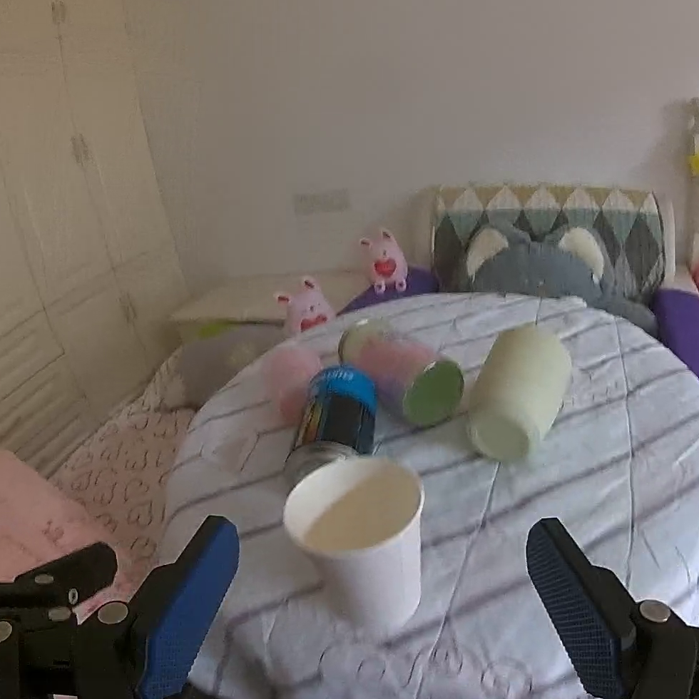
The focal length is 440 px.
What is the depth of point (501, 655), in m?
0.214
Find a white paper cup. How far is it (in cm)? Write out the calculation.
Pixel: (354, 513)
Edge pixels: (295, 543), (419, 547)
Span in the image = √((419 − 295)² + (547 − 543)²) = 124 px
Physical span ≈ 6.1 cm
Depth = focal length × physical span ÷ span in the image = 440 × 6.1 ÷ 124 = 21.6 cm
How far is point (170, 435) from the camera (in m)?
1.265
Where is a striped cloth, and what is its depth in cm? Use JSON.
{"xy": [478, 687], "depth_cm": 21.0}
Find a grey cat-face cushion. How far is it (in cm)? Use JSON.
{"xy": [505, 259], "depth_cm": 103.1}
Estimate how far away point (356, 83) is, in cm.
119.5
